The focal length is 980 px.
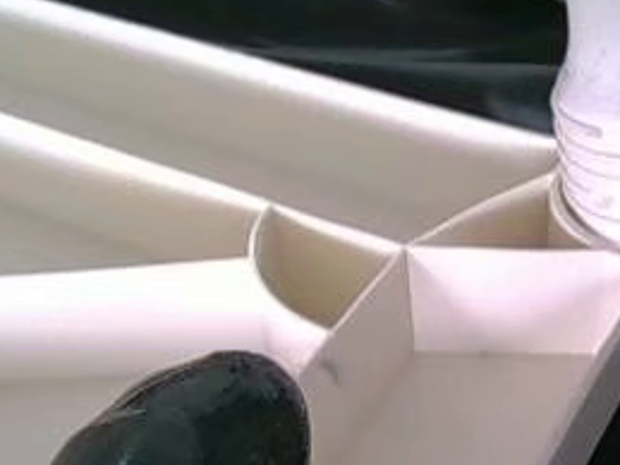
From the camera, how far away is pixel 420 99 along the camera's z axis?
0.994ft

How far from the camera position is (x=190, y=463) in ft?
0.251

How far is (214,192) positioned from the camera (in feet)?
0.790

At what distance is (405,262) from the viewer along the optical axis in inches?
8.33

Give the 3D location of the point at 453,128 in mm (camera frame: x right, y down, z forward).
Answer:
(37, -26, 251)

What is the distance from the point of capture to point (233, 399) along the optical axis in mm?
87

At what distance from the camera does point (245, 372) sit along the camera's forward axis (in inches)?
3.61

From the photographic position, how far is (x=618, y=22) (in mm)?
172

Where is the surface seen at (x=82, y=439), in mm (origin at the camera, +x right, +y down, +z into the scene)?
(-17, 16, 77)

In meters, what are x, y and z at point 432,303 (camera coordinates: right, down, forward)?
(0.027, 0.016, 0.213)

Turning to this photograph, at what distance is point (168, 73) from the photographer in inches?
11.67

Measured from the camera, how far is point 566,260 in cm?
19.6
